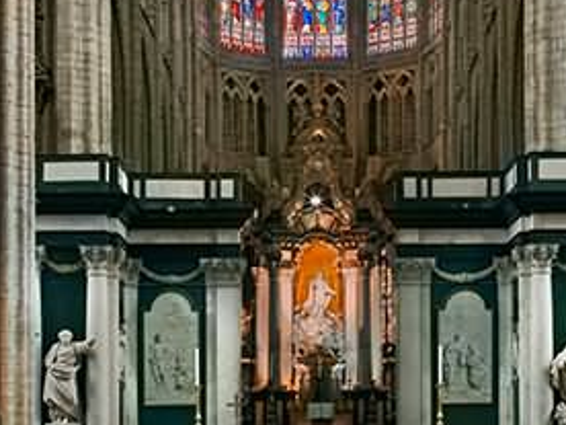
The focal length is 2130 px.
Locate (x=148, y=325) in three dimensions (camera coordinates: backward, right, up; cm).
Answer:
(-4960, -312, -262)

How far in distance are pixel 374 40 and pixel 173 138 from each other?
16.5m

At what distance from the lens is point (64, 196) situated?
151ft

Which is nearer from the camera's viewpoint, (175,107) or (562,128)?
(562,128)

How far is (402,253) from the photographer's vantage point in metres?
50.5

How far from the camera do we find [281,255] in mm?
51279

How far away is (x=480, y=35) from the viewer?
59.7 m

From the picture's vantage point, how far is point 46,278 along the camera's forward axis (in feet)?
154

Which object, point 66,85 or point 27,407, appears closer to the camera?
point 27,407

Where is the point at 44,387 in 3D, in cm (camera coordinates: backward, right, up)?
(-4595, -515, -376)

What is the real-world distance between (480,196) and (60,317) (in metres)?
10.5

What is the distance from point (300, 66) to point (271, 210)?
87.1 feet

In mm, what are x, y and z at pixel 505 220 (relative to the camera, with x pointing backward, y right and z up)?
(-50025, 5228, -192)

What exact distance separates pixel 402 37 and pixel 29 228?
131 ft

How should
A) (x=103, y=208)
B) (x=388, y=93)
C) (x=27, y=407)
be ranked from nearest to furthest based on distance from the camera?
1. (x=27, y=407)
2. (x=103, y=208)
3. (x=388, y=93)

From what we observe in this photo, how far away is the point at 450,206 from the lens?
5034 centimetres

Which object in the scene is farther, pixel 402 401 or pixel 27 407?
pixel 402 401

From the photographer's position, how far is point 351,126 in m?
76.9

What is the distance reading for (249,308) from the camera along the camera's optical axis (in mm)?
51447

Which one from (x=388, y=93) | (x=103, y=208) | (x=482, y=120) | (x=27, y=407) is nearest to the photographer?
(x=27, y=407)

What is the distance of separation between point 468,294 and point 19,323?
51.2ft

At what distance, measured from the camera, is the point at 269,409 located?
50.5 meters

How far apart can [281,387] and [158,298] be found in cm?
376
